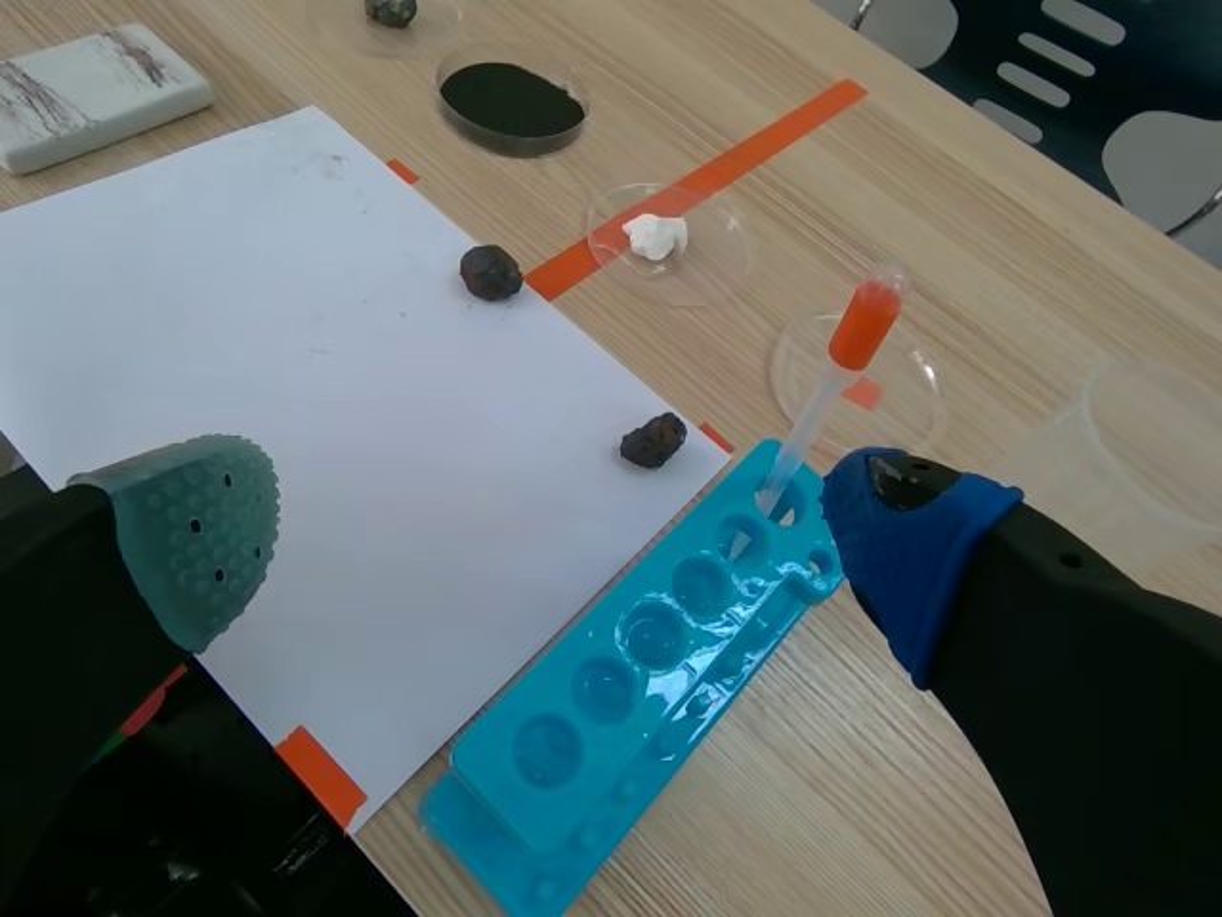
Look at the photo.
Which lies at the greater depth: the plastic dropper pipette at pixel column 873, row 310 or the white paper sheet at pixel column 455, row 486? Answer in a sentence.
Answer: The white paper sheet is the farther one.
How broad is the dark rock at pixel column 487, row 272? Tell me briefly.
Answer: Probably around 27 millimeters.
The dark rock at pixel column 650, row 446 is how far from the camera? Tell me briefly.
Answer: About 324 millimeters.
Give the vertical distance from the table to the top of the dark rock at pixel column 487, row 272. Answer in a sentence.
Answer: It reaches 21 millimeters.
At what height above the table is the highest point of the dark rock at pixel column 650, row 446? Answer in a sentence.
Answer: It reaches 21 millimeters.
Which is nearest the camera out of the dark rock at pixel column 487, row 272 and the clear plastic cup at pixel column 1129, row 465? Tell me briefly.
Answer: The dark rock.
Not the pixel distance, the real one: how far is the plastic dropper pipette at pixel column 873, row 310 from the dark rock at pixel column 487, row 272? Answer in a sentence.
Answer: My estimate is 217 millimeters.
